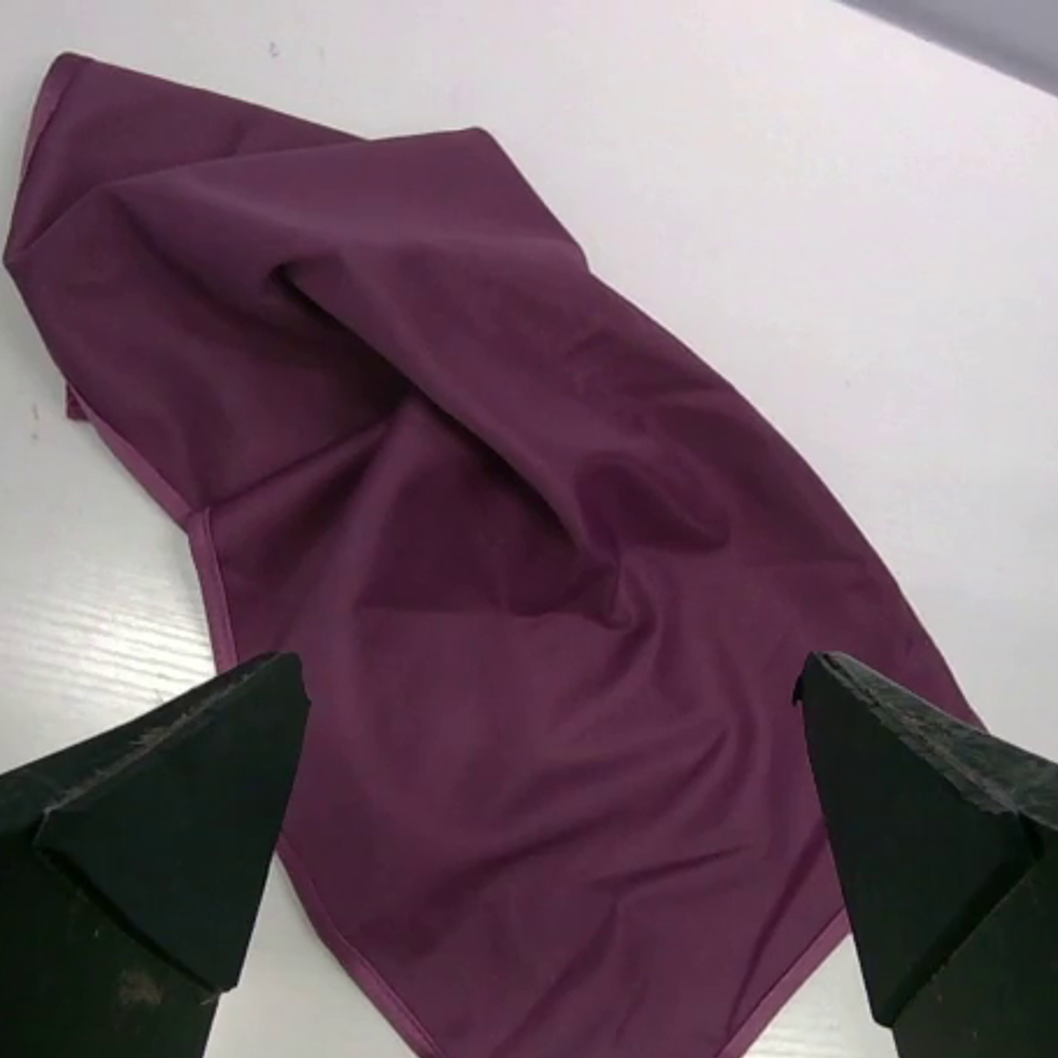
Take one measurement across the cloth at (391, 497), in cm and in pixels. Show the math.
Physical span: about 44.5 cm
Edges: (44, 85), (799, 981)
Span in pixels = sqrt((799 - 44)^2 + (981 - 85)^2) = 1172 px
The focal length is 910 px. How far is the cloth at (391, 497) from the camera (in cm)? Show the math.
Distance from the camera = focal length * physical span / span in pixels = 910 * 44.5 / 1172 = 34.6 cm
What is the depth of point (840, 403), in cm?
41.9
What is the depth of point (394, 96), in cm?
38.2
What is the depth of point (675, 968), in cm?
35.3
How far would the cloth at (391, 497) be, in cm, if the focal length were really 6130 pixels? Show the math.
Distance from the camera = focal length * physical span / span in pixels = 6130 * 44.5 / 1172 = 232.8 cm
